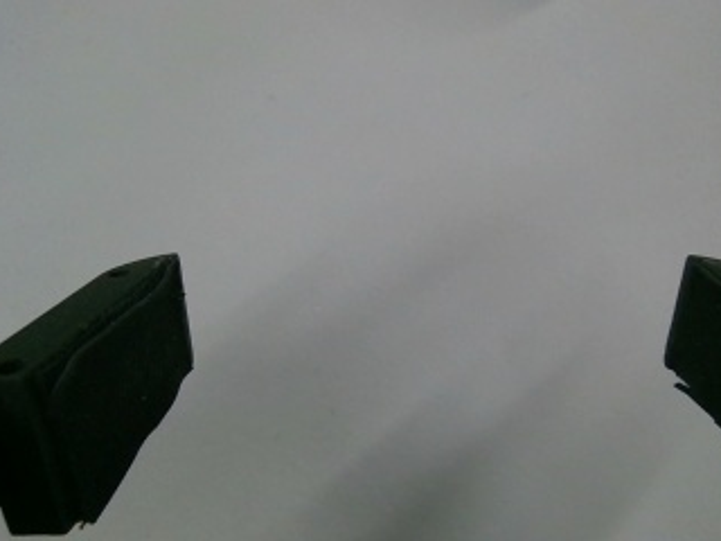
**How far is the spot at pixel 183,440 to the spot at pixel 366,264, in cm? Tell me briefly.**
Around 7.9 centimetres, point to point.

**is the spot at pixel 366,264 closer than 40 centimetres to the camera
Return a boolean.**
true

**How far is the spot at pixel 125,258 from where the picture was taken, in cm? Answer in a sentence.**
I'd say 18.0 centimetres.

